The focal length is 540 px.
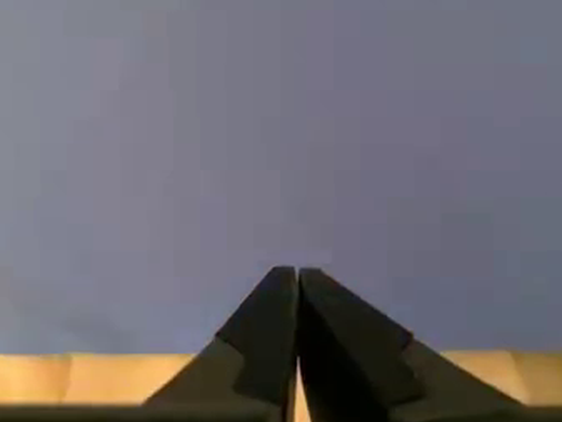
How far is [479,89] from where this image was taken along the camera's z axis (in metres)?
0.140

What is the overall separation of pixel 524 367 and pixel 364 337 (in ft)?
0.263

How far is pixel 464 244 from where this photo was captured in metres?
0.138

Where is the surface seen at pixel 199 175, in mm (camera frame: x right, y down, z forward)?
(-24, -10, 157)

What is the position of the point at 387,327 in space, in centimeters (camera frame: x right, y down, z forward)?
(1.5, 1.6, 7.7)

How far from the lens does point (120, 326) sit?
0.164m

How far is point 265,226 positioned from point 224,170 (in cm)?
2.0

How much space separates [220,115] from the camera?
158 millimetres

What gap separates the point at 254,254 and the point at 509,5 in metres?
0.092

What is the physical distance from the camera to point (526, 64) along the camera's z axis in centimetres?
13.7

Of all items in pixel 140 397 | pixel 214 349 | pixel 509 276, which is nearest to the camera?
pixel 214 349

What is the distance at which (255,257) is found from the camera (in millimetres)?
151

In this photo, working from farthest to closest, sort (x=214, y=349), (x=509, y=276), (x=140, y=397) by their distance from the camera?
(x=140, y=397) → (x=509, y=276) → (x=214, y=349)

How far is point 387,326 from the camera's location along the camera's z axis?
77 millimetres

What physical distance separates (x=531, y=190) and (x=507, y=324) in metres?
0.033

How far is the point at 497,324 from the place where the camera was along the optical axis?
0.136 meters

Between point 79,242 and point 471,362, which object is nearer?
point 471,362

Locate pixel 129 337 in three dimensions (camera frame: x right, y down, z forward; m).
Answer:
(-0.046, 0.039, 0.163)

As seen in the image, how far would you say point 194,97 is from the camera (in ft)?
0.527

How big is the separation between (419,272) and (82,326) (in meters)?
0.104

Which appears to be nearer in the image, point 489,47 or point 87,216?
point 489,47

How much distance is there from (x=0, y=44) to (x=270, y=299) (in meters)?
0.154
